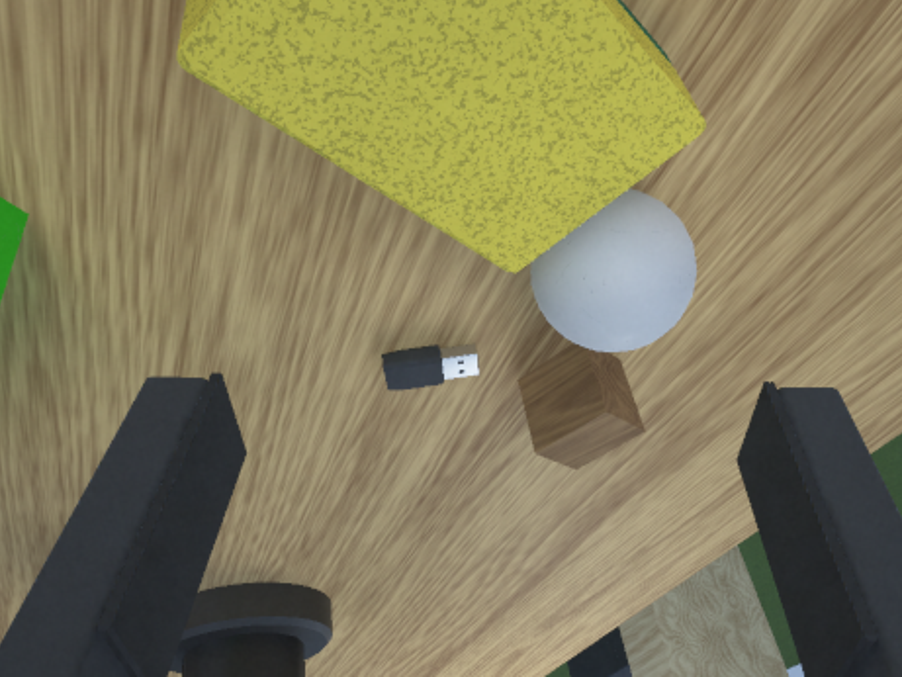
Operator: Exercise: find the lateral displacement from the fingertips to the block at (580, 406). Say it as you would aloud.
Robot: Three centimetres to the right.
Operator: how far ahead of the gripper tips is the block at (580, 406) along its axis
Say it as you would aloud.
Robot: Eight centimetres.
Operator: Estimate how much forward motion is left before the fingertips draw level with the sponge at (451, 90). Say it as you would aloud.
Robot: Four centimetres.
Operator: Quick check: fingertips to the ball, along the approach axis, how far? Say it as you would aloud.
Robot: Five centimetres.
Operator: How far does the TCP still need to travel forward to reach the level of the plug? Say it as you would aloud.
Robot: Nine centimetres.
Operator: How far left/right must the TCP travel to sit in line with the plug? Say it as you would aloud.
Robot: Two centimetres to the left.
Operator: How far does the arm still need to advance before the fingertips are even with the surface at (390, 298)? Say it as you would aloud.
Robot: Nine centimetres.
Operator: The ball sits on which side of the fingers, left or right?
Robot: Right.
